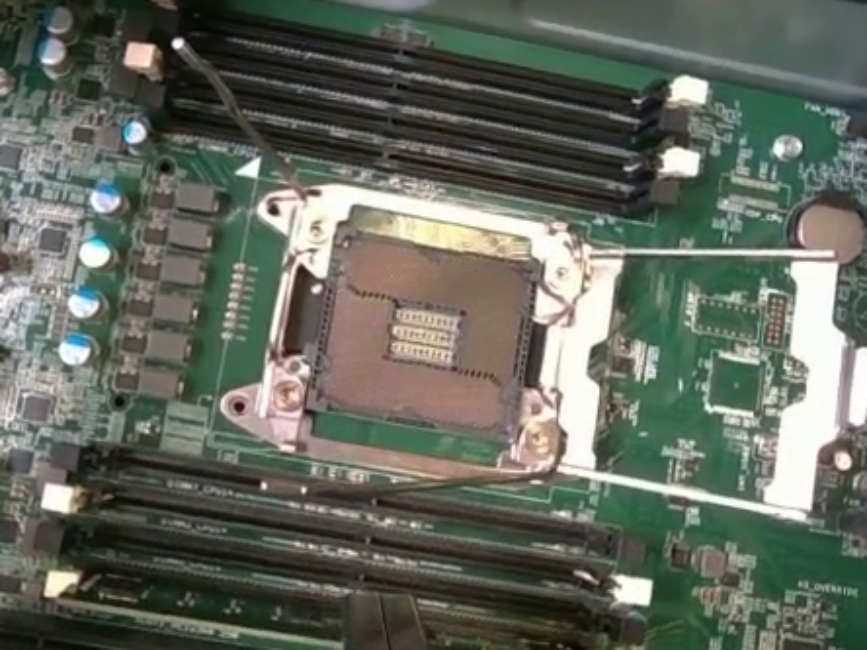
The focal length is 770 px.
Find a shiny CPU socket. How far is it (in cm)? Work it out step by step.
Location: (411, 326)
Edge pixels: (400, 468), (447, 201)
Span in pixels = √((447 - 400)² + (468 - 201)²) = 271 px
True span ≈ 7.7 cm
Distance from the camera = focal length × true span / span in pixels = 770 × 7.7 / 271 = 21.9 cm
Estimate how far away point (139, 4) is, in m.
0.219
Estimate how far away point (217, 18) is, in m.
0.216
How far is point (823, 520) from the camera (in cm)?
21.8
